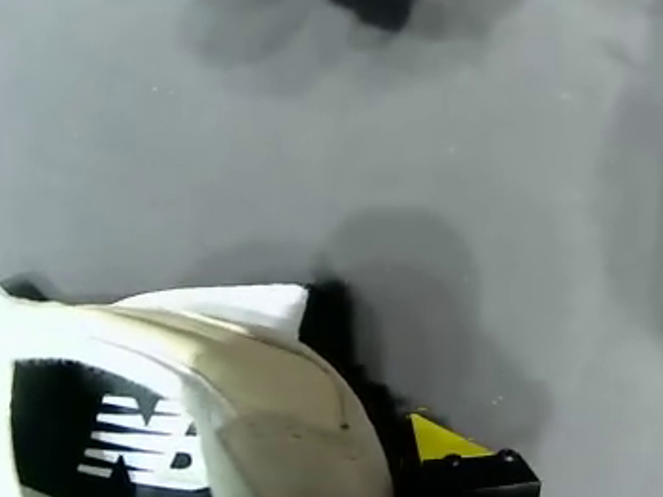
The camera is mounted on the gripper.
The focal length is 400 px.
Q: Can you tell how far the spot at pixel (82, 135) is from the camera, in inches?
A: 7.0 inches
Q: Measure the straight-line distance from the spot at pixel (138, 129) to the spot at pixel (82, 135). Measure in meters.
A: 0.038 meters
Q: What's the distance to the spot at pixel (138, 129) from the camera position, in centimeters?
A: 17.5 centimeters
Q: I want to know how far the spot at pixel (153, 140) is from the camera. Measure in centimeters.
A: 17.4 centimeters
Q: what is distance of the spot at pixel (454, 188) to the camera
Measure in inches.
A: 6.6 inches
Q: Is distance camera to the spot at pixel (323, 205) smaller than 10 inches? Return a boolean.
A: true
